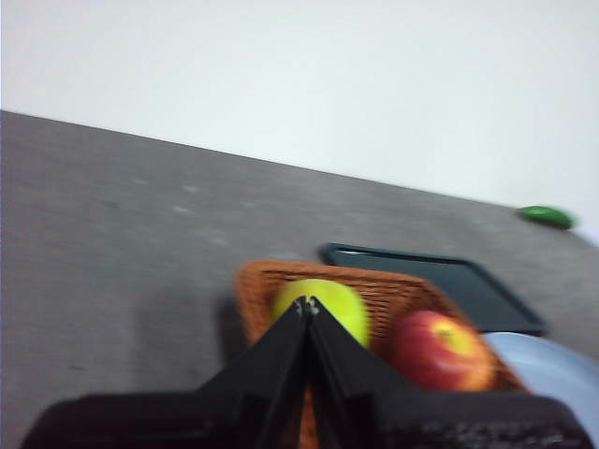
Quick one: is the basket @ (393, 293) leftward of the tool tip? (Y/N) N
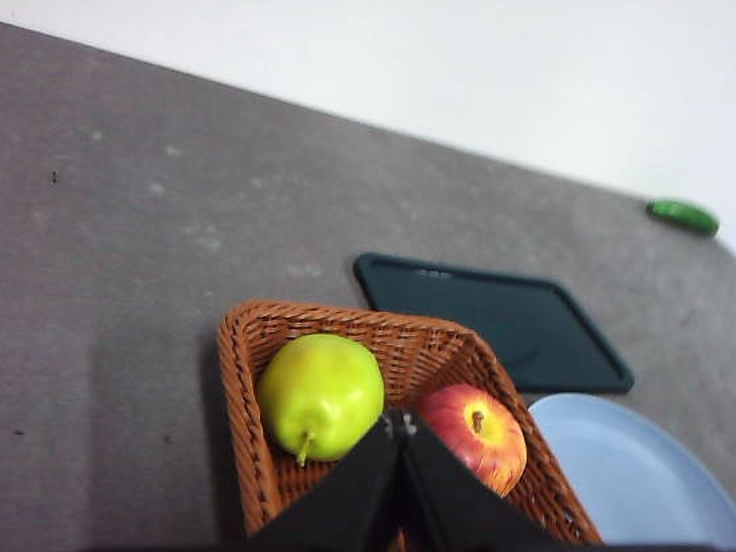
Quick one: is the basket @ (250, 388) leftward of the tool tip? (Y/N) Y
